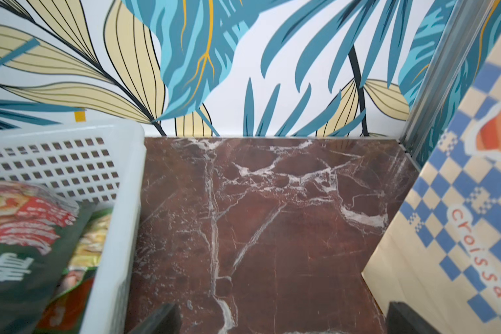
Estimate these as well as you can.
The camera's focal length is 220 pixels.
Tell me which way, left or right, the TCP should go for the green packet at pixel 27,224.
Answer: Left, I think.
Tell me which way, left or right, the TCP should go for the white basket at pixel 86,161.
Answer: Left, I think.
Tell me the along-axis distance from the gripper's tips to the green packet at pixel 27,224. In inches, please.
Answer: That'd be 3.8 inches.
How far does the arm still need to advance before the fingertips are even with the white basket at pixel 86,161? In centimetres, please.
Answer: 18.6 centimetres or so.
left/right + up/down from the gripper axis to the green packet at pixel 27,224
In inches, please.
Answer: It's 8.9 inches left and 1.0 inches down.
